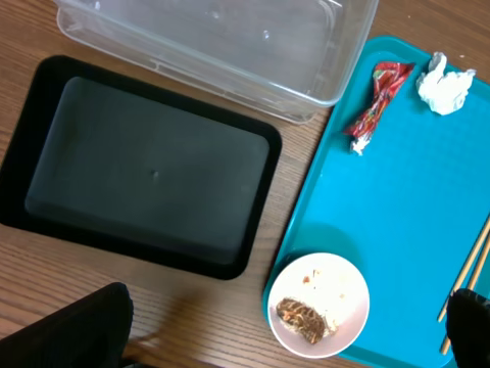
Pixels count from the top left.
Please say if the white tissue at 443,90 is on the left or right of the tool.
Right
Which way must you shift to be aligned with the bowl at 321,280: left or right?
Right
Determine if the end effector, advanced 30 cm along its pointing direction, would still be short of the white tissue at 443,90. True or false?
True
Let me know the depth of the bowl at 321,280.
41.2 cm
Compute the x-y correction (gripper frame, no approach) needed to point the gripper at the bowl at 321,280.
Right: 3.8 cm, down: 21.5 cm
